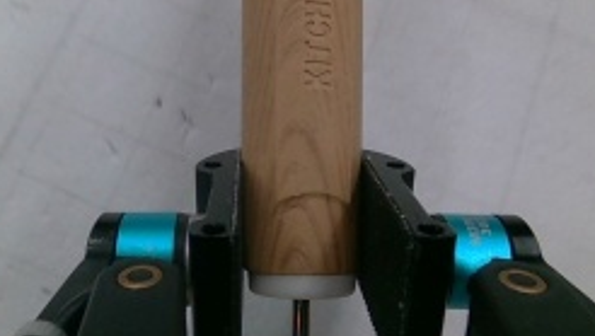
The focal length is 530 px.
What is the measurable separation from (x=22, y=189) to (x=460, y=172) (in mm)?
114

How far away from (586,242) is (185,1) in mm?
127

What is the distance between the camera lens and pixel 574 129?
15.4 cm

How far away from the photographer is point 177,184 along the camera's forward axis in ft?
0.434

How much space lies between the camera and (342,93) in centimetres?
8.5

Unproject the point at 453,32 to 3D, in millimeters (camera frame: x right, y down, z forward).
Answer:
(44, -39, 156)

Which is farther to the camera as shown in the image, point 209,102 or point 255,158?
point 209,102

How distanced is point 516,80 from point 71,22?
0.125 m

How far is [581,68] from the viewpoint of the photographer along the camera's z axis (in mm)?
160

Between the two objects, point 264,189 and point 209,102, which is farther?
point 209,102

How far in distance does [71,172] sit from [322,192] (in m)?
0.077

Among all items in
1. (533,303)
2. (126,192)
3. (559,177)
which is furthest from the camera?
(559,177)

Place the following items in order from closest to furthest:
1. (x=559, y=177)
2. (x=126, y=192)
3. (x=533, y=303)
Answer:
1. (x=533, y=303)
2. (x=126, y=192)
3. (x=559, y=177)

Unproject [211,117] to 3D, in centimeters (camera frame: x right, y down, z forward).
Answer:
(-2.3, -1.3, 13.8)

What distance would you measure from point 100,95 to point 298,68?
0.073 metres

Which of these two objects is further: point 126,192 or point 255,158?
point 126,192

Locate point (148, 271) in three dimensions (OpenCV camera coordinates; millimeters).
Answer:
(-20, 14, 67)

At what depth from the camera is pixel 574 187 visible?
0.493 feet

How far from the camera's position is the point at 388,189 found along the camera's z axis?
0.079 meters

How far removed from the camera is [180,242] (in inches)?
2.93

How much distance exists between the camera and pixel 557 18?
0.162 metres

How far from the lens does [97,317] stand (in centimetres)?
5.9

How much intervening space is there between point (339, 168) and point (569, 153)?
0.320 feet
